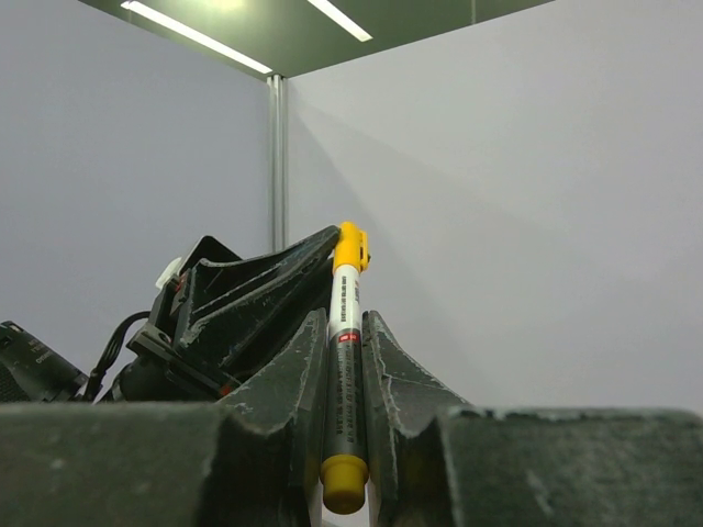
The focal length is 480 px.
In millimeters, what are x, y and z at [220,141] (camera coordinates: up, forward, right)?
(229, 886, -245)

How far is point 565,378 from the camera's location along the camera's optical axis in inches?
27.12

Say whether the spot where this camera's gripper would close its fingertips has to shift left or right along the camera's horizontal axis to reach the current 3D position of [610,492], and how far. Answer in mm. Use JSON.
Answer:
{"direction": "right", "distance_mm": 19}

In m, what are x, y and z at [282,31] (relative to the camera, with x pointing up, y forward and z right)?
(1.181, 2.407, -0.348)

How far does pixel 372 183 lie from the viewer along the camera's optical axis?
864 millimetres

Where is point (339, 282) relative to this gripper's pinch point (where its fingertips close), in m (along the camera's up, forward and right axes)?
(0.010, 0.019, -0.002)

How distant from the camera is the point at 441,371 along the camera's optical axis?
0.797m

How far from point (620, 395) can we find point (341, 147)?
614 millimetres

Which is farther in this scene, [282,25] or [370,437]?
[282,25]

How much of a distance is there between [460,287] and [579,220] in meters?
0.204

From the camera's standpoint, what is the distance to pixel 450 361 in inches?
30.98

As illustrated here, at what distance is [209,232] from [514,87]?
566 mm

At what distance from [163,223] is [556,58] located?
65.9 centimetres

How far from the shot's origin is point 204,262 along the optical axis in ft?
0.889

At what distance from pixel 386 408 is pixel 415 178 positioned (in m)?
0.766

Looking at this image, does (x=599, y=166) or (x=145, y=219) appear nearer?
(x=599, y=166)

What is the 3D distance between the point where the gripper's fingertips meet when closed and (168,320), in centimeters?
12.7

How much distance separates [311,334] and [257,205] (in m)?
0.875

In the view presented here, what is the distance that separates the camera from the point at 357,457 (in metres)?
0.095

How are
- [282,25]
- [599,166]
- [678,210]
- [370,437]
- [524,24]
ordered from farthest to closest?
[282,25]
[524,24]
[599,166]
[678,210]
[370,437]

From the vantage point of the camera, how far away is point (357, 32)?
2267 mm

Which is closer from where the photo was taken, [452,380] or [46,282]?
[46,282]

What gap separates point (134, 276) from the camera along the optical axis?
74.4 centimetres

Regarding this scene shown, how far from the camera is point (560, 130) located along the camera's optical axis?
683 millimetres

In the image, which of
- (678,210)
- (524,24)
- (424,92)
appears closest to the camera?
(678,210)

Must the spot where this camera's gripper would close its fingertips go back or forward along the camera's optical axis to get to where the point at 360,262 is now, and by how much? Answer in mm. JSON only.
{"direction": "forward", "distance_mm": 45}

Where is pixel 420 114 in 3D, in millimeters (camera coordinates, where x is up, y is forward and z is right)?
(253, 808, 117)
